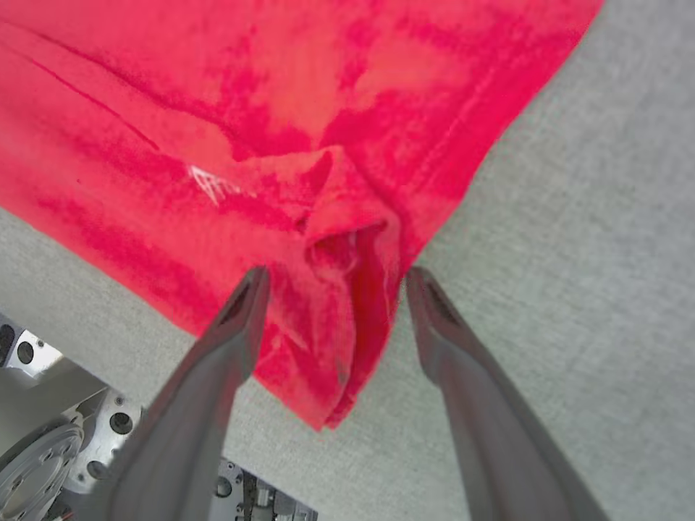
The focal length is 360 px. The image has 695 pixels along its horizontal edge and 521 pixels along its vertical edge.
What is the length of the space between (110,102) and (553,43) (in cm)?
15.1

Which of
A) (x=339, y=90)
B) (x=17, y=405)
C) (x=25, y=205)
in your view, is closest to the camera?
(x=339, y=90)

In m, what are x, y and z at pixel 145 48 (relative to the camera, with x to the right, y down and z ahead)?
(-0.072, -0.076, 0.121)

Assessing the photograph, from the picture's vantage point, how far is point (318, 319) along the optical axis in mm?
122

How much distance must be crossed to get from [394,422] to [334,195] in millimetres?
89

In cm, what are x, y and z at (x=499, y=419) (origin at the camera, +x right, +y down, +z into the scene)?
(2.8, 2.9, 6.6)

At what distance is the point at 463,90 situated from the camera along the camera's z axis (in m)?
0.110

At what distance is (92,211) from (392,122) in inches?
4.73

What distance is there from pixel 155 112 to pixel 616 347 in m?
0.180

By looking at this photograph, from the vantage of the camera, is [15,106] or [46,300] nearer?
[15,106]

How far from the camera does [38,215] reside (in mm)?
140

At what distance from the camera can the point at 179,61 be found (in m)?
0.120

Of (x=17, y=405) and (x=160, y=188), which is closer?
(x=160, y=188)

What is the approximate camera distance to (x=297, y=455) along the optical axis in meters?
0.150

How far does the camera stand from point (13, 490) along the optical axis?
28.9cm

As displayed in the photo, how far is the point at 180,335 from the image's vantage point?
0.472ft

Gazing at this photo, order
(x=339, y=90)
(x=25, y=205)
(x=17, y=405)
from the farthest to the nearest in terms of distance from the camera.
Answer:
(x=17, y=405), (x=25, y=205), (x=339, y=90)

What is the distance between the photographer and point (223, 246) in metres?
0.127

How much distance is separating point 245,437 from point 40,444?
0.953 feet

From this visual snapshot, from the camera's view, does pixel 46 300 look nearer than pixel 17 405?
Yes

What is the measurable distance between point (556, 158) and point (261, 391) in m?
0.136

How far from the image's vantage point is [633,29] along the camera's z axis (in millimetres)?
108

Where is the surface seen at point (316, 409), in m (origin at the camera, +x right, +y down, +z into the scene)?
(-0.012, 0.054, 0.128)
